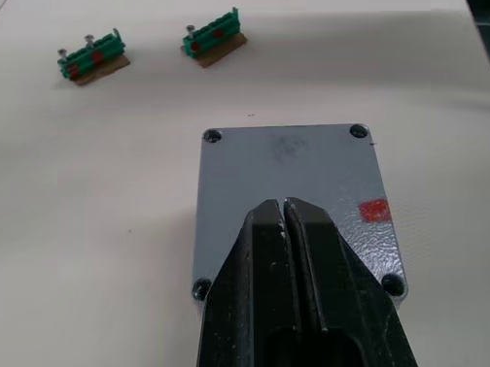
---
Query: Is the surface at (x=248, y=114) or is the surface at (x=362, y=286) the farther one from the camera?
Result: surface at (x=248, y=114)
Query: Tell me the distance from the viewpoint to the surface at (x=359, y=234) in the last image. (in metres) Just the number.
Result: 0.136
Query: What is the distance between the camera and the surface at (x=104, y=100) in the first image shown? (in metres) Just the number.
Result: 0.263
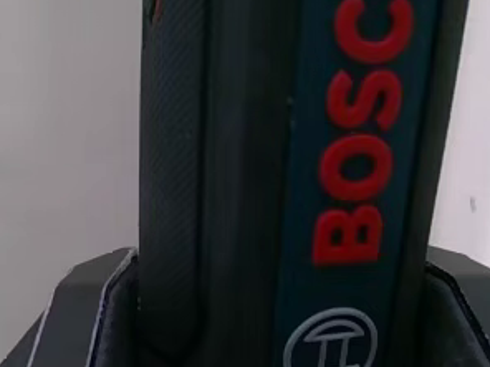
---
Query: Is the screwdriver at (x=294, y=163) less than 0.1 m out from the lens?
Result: Yes.
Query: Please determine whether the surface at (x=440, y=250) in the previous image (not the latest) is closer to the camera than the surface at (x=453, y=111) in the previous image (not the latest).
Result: Yes.
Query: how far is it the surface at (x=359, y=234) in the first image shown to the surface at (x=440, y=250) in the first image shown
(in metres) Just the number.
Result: 0.080
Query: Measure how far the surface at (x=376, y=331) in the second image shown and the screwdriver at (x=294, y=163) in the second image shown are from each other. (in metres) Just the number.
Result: 0.023
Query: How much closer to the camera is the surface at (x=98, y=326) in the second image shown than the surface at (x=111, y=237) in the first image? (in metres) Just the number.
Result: 0.133
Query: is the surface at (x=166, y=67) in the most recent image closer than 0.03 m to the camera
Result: No.
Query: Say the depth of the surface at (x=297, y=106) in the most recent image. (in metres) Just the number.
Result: 0.064
